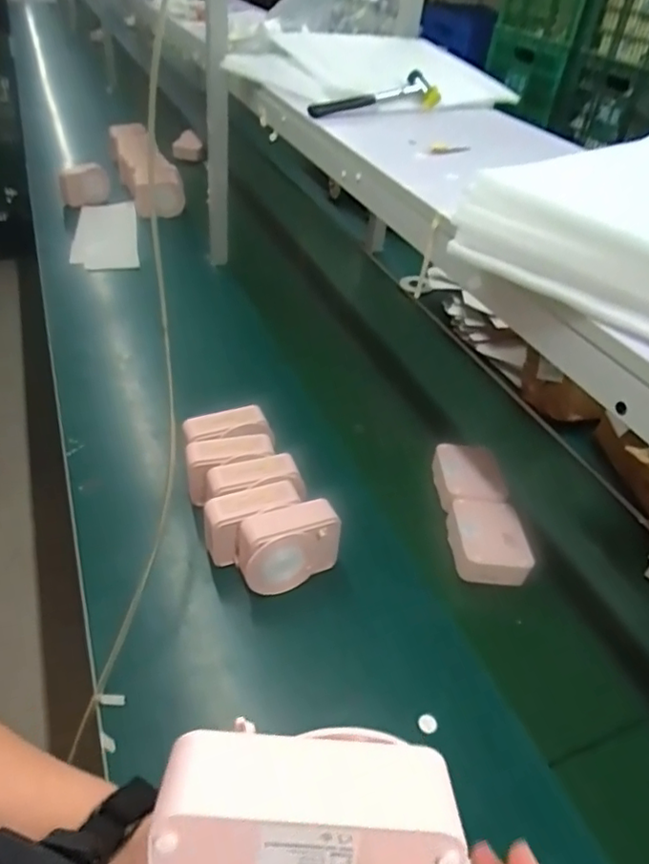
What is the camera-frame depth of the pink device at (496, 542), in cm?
88.0
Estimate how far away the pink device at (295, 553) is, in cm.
79.7
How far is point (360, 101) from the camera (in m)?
0.96
